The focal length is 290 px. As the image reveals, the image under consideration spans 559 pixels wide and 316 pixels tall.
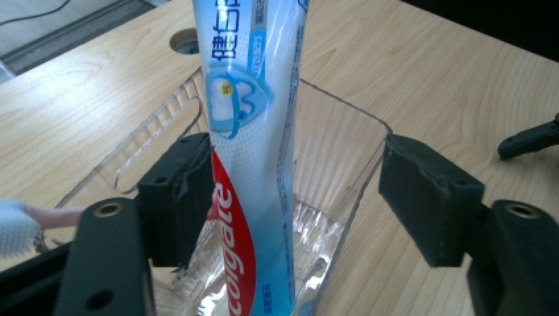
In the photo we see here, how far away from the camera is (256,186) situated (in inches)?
4.49

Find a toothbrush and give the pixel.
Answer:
(27, 220)

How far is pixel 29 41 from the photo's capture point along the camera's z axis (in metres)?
1.200

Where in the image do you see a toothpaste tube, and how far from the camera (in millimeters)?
[253,165], 111 millimeters

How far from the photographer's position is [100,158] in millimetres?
235

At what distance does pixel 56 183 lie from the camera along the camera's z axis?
0.221 m

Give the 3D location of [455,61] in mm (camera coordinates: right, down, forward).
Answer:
(201, -109, 321)

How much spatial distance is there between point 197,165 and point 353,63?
0.271 m

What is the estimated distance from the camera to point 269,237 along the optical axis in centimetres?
12.3

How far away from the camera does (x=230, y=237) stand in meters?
0.122

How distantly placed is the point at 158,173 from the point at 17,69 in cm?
147.2

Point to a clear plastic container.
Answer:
[348, 165]

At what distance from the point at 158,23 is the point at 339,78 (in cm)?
22.3

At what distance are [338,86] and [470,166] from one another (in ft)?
0.457

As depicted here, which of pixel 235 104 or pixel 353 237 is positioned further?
pixel 353 237

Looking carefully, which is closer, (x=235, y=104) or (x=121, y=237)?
(x=121, y=237)

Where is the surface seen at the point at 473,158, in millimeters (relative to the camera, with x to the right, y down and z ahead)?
(172, 1, 248)

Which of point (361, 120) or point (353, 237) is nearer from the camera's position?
point (361, 120)

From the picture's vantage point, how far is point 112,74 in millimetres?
288

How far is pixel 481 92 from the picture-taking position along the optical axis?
29.4 centimetres
